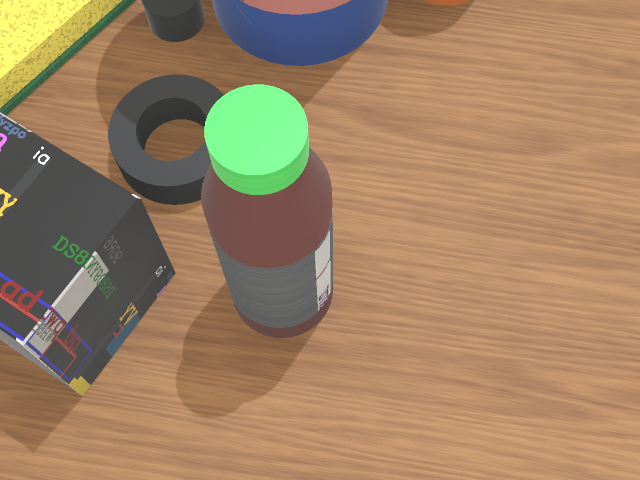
Q: What's the range from the camera to the spot at pixel (207, 99)?
A: 401 millimeters
Q: Depth of the bottle seen at (269, 210) from the viewer?
A: 273 millimeters
Q: Say the depth of the spot at pixel (113, 19).
A: 440 millimeters
Q: Could you tell me how far apart the bottle seen at (269, 210) and the spot at pixel (87, 24) really are?
A: 203 millimeters
Q: Estimate how far from the lens the spot at pixel (319, 209) is.
A: 288 millimeters
